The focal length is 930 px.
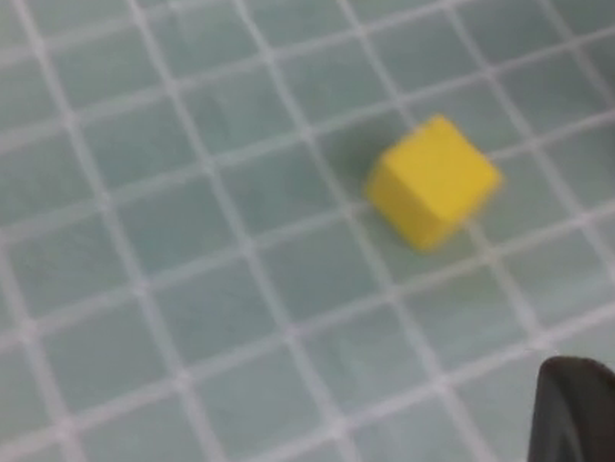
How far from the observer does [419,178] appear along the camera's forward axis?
1.250 ft

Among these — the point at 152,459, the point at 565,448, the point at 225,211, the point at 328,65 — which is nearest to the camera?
the point at 565,448

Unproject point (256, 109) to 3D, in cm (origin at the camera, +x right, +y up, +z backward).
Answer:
(-2.4, 5.6, -42.7)

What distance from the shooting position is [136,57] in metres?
0.43

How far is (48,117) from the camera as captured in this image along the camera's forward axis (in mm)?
408

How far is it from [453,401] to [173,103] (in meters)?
0.18

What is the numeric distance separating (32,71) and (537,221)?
0.24 metres

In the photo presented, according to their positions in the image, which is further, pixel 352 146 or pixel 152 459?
pixel 352 146

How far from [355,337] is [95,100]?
0.516 feet

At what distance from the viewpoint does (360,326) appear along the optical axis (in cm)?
39.0

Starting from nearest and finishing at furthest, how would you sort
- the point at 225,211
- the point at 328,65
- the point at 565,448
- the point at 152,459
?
the point at 565,448
the point at 152,459
the point at 225,211
the point at 328,65

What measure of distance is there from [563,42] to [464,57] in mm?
54

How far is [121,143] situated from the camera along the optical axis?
1.341 feet

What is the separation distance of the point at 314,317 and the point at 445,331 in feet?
0.18

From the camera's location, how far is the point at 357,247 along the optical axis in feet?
1.33

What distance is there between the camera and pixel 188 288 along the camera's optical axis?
0.39m

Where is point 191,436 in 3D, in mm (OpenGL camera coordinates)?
(-45, -79, -362)

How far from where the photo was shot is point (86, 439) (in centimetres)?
35.5

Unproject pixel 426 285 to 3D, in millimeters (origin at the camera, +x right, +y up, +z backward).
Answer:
(51, -23, -403)

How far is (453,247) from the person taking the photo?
413mm

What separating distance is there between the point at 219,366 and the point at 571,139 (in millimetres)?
200

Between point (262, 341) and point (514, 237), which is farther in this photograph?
point (514, 237)

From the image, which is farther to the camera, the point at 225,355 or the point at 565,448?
the point at 225,355
